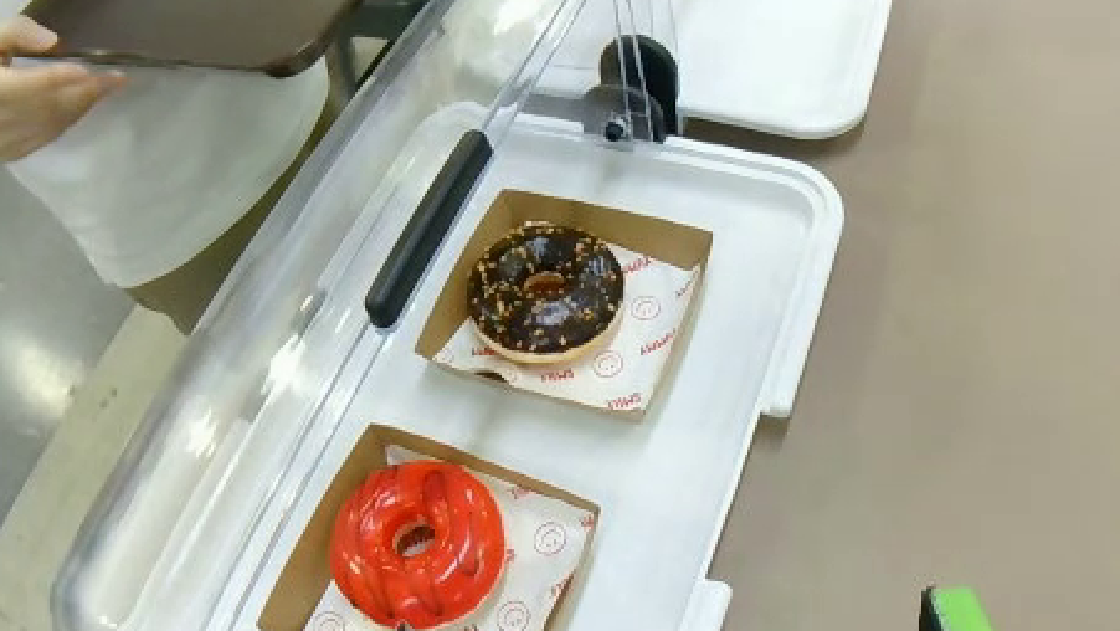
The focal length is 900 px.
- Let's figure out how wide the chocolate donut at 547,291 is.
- ~9.1 centimetres.
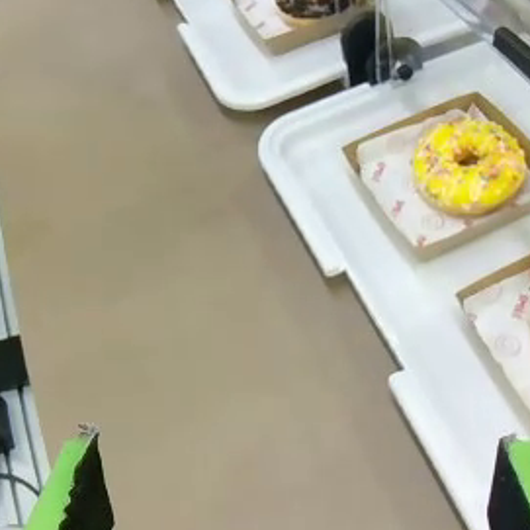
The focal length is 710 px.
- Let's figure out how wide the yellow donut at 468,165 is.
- ~9.3 centimetres.
